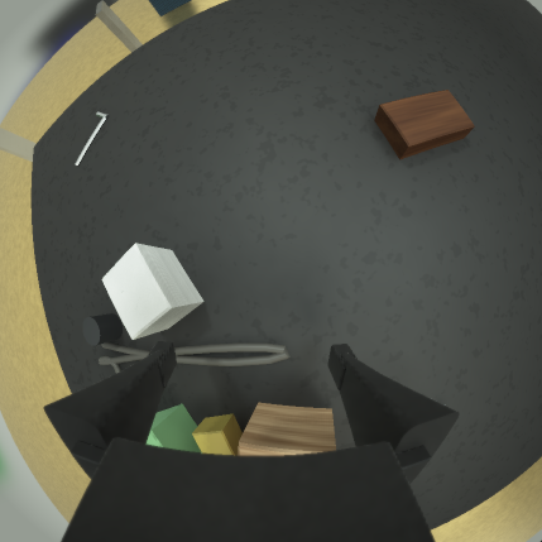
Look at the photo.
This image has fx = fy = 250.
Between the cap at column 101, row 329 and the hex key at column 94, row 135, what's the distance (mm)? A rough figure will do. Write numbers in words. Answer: One hundred ninety-six millimetres
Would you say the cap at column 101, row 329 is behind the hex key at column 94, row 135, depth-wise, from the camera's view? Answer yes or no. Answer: No
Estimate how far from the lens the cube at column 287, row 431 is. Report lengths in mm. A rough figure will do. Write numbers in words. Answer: One hundred fifteen millimetres
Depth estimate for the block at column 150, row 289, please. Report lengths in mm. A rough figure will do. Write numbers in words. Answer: One hundred eighteen millimetres
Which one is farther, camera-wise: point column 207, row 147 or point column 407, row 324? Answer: Point column 207, row 147
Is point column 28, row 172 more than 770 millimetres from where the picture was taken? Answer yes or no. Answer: Yes
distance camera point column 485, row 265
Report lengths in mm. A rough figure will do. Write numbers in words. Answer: One hundred twenty-seven millimetres
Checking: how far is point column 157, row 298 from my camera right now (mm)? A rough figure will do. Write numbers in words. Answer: One hundred seventeen millimetres
